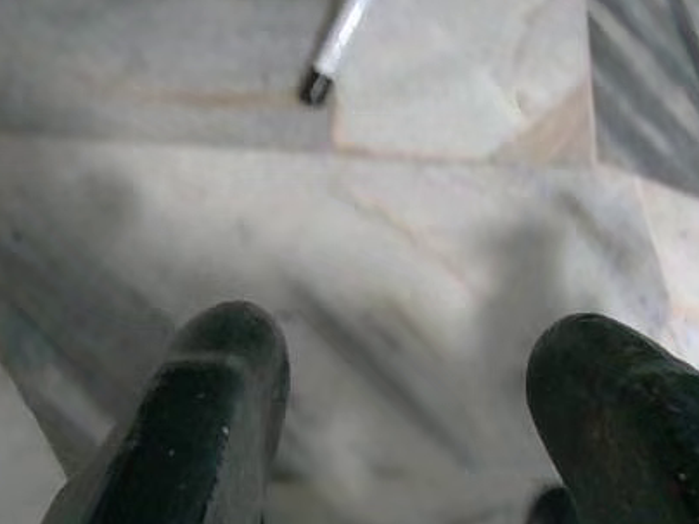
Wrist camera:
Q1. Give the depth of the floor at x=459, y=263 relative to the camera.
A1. roughly 27.8 inches

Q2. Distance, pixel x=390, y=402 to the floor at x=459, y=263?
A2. roughly 6.1 inches

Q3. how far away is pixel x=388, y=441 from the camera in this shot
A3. roughly 25.6 inches

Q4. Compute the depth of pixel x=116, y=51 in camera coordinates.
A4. roughly 27.4 inches

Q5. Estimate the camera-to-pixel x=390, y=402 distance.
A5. roughly 26.0 inches

